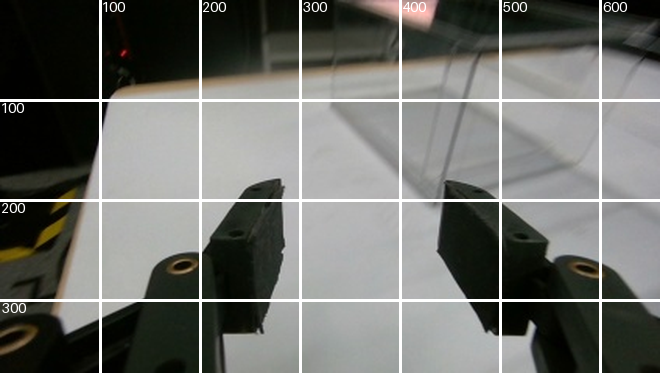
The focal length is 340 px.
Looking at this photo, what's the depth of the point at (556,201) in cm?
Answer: approximately 24.5 cm
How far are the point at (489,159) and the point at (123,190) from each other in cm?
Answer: approximately 29.4 cm
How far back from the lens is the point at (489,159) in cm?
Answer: approximately 28.5 cm
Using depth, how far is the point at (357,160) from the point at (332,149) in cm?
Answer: approximately 2.7 cm
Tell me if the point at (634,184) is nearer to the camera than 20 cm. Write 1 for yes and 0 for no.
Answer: 0
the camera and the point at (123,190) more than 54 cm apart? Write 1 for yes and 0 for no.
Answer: 0
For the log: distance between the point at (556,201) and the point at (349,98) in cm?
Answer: approximately 20.2 cm
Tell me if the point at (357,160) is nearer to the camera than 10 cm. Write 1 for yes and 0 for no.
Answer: 0
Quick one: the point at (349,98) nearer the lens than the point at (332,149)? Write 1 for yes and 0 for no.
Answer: 0
